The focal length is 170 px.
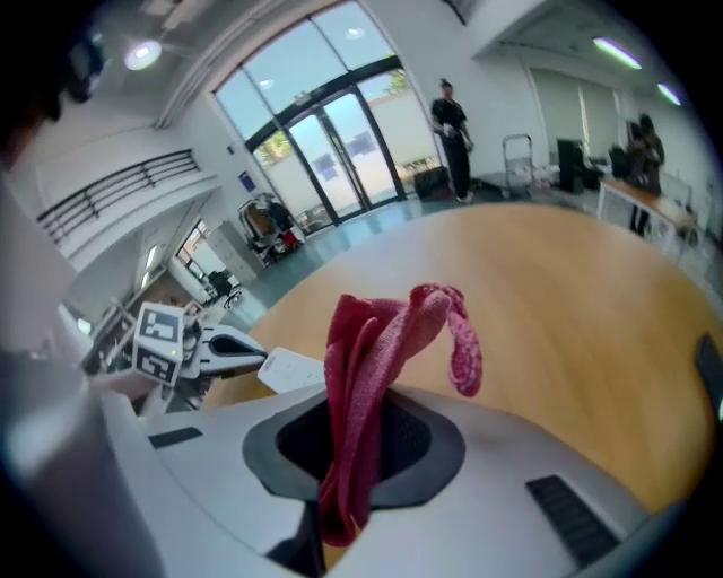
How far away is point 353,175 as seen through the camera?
2.944 meters

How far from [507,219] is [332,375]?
0.437 metres

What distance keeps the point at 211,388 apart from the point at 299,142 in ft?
12.831

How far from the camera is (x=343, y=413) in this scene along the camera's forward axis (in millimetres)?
82

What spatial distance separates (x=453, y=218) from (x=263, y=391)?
0.532 m

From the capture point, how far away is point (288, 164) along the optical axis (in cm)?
280.3

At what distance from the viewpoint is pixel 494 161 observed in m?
2.168

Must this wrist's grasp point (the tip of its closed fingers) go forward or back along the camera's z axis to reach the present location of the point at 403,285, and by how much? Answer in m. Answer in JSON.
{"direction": "forward", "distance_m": 0.168}

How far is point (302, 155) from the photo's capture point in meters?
2.687

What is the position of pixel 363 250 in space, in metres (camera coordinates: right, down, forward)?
(0.015, -0.121, 0.440)

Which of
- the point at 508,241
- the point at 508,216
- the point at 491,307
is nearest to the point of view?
the point at 491,307

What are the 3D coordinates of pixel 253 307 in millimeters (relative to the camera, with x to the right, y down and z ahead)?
(-1705, 190, 2570)

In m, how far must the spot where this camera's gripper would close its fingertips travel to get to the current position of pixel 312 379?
0.105

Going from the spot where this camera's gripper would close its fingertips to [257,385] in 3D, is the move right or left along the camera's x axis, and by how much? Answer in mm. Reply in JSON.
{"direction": "left", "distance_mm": 160}

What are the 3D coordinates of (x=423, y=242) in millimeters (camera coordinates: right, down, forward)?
(141, -116, 347)

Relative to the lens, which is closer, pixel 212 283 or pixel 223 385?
pixel 223 385

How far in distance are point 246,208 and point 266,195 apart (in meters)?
0.474

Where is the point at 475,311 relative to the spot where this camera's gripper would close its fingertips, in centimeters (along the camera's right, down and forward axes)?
(15.0, -3.5, 7.8)

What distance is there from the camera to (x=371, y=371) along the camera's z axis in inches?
3.35

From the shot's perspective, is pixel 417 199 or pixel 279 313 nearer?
pixel 279 313

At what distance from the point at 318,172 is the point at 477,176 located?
3.001 metres

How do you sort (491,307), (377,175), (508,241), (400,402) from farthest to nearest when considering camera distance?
1. (377,175)
2. (508,241)
3. (491,307)
4. (400,402)

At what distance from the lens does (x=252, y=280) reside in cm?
364.8

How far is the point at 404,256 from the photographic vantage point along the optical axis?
0.334 metres

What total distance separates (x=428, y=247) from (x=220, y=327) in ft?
1.343

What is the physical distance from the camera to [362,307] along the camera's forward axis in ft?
0.331

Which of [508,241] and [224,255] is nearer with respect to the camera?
[508,241]
